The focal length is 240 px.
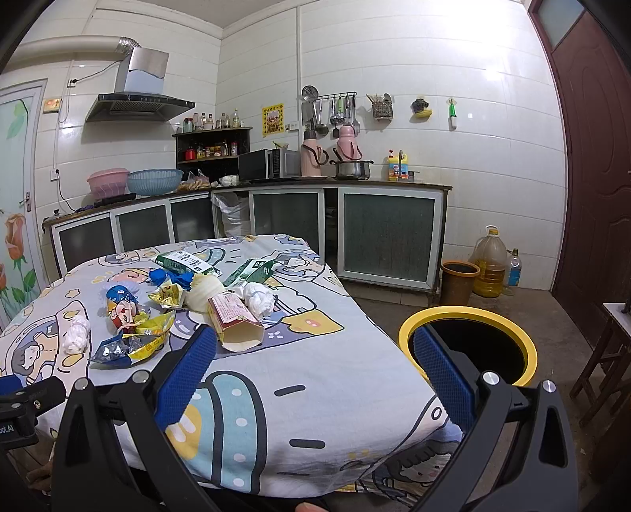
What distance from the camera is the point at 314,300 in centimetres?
42.4

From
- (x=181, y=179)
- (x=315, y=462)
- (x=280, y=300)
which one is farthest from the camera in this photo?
(x=181, y=179)

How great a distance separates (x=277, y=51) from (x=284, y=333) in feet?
8.828

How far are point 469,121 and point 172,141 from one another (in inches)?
106.22

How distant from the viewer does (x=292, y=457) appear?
15.6 cm

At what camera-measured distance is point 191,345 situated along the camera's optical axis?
0.086 meters

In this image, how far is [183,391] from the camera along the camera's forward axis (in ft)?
0.235

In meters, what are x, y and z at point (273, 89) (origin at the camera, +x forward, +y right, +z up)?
(1.977, -0.420, 1.652)

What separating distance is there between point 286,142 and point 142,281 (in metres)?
1.964

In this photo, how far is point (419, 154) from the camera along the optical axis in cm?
162.8

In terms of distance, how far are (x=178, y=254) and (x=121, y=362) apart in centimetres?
34.6

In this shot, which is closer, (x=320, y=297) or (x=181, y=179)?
(x=320, y=297)

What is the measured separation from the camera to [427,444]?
0.539 feet

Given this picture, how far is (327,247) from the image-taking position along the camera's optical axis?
1.618 meters

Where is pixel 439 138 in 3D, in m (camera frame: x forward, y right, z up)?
(1.523, 0.942, 0.892)

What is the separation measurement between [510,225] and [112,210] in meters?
2.821

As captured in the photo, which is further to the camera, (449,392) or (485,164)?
(485,164)

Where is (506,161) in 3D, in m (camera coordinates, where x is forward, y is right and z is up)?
(1.320, 1.451, 0.720)

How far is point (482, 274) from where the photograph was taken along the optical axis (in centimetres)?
145.1

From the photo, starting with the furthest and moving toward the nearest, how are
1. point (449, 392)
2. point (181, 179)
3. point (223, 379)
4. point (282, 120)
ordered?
1. point (282, 120)
2. point (181, 179)
3. point (223, 379)
4. point (449, 392)

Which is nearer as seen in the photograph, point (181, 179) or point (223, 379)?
point (223, 379)

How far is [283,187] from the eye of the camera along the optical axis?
1.608m

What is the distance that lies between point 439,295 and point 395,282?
315 millimetres
